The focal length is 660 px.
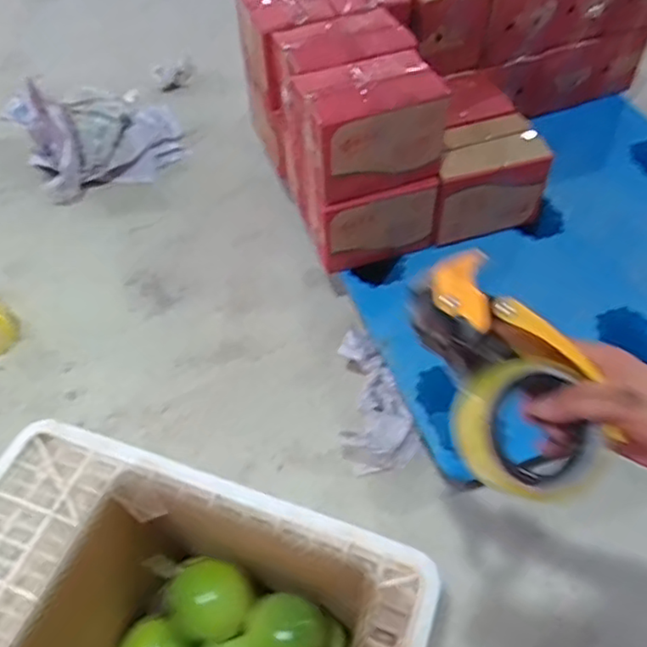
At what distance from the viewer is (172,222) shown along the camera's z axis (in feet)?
6.275

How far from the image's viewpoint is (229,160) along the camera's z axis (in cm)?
209.9

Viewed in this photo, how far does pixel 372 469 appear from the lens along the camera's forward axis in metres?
1.319

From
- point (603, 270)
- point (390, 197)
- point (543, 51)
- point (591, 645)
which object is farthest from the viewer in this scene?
point (543, 51)

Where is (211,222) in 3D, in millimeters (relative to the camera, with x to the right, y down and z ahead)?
(-332, -299, 1952)

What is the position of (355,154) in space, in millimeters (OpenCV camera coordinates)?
(62, -328, 1279)

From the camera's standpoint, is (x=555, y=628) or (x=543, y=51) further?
(x=543, y=51)

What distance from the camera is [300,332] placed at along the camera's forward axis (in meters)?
1.532

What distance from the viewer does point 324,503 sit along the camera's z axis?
1.285 meters

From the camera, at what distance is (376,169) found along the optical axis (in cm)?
131.6

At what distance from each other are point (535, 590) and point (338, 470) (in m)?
0.423

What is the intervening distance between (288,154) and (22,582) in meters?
1.097

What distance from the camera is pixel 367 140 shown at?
49.59 inches

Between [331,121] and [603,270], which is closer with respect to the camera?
[331,121]

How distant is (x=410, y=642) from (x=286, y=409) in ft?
2.694

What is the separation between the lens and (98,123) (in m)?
1.865

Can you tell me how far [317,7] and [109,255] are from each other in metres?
0.848

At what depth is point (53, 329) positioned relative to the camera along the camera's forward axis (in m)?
1.638

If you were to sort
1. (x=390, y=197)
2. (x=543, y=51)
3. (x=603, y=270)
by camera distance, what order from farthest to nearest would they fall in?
(x=543, y=51)
(x=603, y=270)
(x=390, y=197)

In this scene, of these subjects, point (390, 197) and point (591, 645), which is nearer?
point (591, 645)

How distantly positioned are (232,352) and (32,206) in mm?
790

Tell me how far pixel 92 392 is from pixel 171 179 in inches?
29.33

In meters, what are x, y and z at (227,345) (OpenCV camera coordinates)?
(-0.226, 0.051, 1.553)
